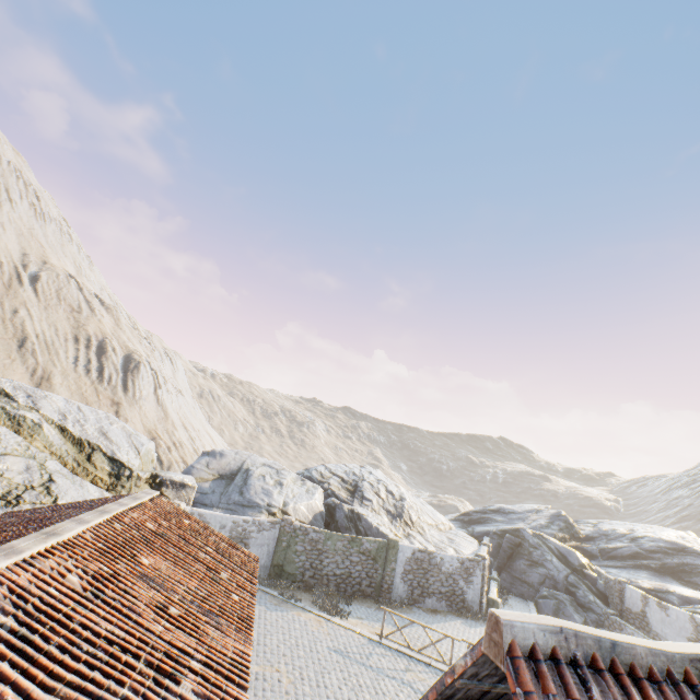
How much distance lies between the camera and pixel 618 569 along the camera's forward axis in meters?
30.0

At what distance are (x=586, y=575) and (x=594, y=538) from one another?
35.6 ft

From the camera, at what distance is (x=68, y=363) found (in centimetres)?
3631

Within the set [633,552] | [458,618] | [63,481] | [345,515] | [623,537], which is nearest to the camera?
[63,481]

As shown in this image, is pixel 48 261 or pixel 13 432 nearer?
pixel 13 432

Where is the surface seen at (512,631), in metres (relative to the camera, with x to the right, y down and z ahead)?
(1.28, 2.22, 2.76)

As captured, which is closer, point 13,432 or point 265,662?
point 265,662

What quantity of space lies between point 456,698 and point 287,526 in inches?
705

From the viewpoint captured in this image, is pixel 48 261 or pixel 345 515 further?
pixel 48 261

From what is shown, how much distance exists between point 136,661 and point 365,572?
56.9 feet

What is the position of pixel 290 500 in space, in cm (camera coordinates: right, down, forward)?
(-378, 953, 2219)

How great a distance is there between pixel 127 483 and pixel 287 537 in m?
8.58

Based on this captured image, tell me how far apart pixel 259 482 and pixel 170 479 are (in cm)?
581

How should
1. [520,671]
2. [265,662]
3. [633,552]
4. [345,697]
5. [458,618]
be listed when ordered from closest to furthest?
1. [520,671]
2. [345,697]
3. [265,662]
4. [458,618]
5. [633,552]

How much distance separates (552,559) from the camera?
27.4 metres

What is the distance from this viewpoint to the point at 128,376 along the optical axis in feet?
135

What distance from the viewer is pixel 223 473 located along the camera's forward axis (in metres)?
23.8

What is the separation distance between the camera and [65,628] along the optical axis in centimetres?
481

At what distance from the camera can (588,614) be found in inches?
946

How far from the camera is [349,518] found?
2347cm

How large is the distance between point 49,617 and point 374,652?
44.5 feet

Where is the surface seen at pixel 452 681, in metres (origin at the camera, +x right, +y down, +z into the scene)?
(0.94, 3.04, 3.20)

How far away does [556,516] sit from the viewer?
34844mm
